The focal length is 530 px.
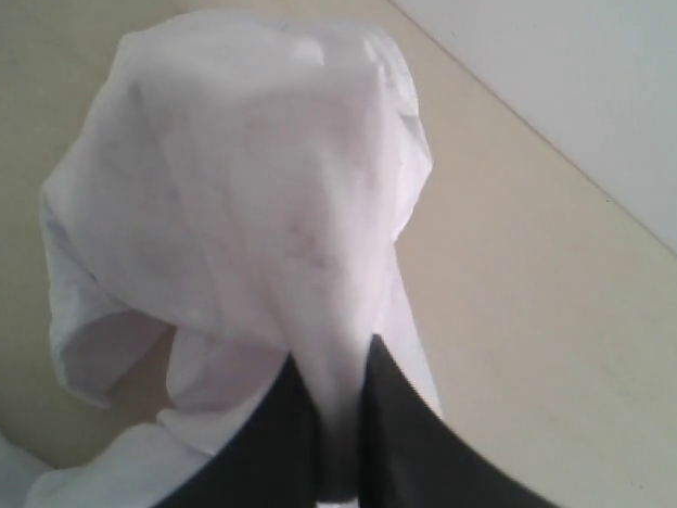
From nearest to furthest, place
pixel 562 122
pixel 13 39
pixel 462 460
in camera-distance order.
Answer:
pixel 462 460
pixel 13 39
pixel 562 122

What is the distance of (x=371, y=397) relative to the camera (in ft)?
0.29

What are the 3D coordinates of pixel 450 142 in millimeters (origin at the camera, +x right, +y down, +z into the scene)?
(73, -72, 346)

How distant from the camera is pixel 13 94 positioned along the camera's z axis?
10.84 inches

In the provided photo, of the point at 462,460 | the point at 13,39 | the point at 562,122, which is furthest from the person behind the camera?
the point at 562,122

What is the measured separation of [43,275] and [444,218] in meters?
0.23

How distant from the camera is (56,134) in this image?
0.28 metres

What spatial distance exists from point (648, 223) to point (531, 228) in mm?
98

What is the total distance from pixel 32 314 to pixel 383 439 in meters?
0.25

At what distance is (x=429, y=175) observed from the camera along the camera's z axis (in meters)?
0.34

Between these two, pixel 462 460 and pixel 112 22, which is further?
pixel 112 22

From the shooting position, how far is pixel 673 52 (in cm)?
28.5

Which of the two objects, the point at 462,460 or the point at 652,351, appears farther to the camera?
the point at 652,351

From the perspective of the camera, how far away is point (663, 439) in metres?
0.36

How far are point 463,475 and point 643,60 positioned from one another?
0.31 meters

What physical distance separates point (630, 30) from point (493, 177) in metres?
0.11

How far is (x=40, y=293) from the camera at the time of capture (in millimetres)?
269

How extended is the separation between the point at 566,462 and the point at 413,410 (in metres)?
0.31

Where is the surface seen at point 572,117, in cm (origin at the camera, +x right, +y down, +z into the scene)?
(15.6, -9.1, 35.8)

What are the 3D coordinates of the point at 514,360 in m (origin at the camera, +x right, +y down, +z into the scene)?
(0.110, 0.067, 0.340)

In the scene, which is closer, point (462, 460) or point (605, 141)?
point (462, 460)

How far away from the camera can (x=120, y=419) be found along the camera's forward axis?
0.27 m

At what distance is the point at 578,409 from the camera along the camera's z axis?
348 millimetres
